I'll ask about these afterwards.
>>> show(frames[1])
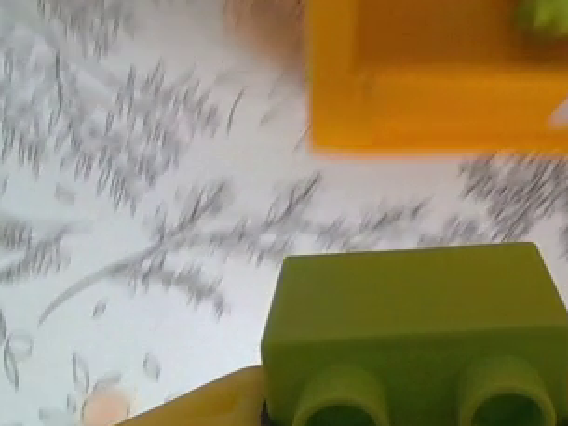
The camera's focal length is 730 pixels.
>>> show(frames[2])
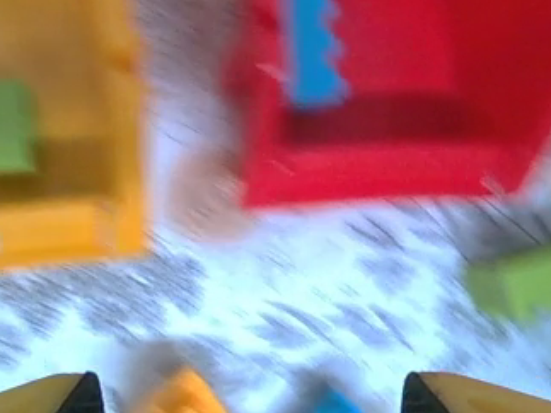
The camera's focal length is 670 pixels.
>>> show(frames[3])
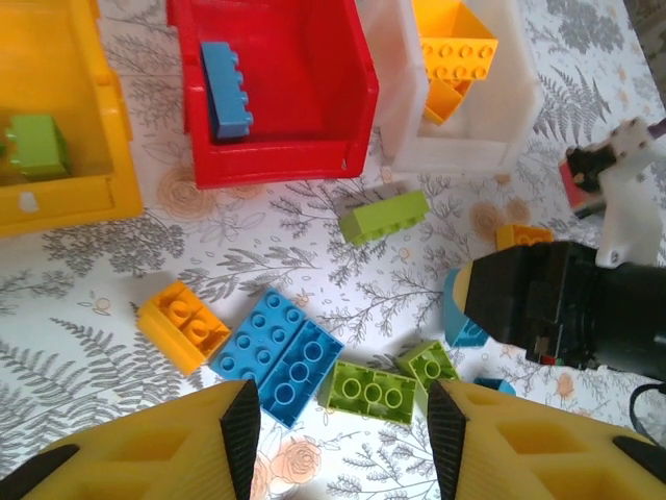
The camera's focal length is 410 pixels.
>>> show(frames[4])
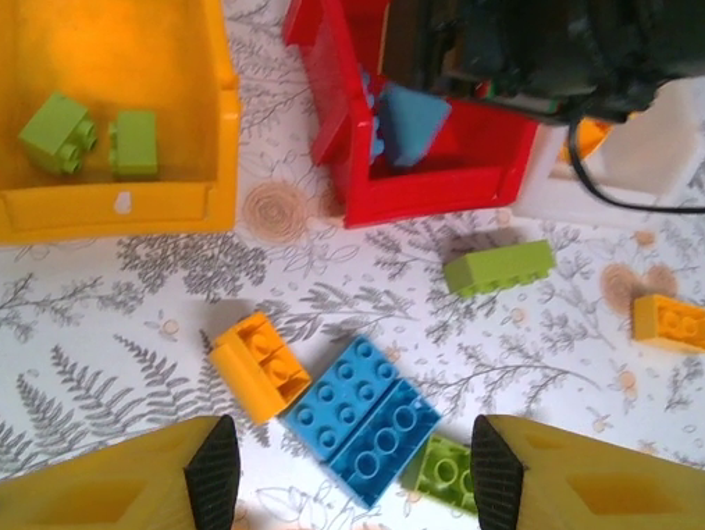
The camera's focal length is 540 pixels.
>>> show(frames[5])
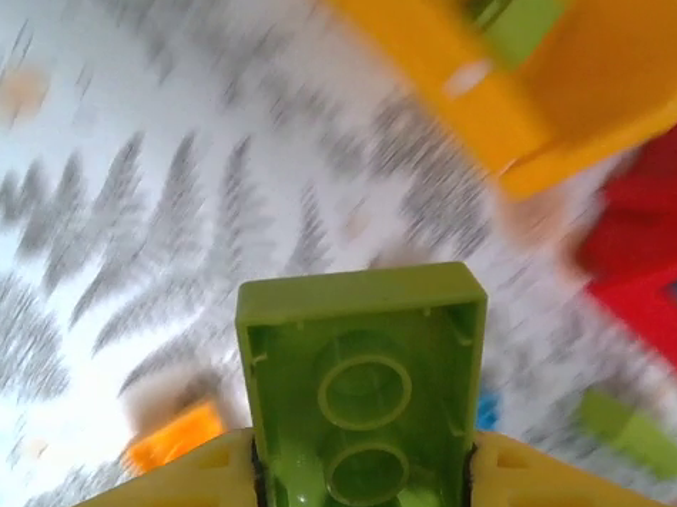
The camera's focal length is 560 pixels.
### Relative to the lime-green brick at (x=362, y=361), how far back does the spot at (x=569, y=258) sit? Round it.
0.20 m

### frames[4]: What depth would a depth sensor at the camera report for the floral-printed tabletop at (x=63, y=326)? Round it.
0.27 m

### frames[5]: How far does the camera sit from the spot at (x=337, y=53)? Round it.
0.21 m

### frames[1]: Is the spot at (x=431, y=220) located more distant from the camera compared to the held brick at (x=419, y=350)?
yes

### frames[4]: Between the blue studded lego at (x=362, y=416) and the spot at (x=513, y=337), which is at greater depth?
the spot at (x=513, y=337)

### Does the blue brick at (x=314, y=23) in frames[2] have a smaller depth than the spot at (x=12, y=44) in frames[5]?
no

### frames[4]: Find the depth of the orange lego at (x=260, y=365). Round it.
0.28 m

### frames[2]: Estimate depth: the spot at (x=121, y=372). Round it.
0.26 m

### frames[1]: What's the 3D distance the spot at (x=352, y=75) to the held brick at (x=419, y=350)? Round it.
0.10 m

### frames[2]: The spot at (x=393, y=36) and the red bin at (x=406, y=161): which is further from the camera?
the spot at (x=393, y=36)

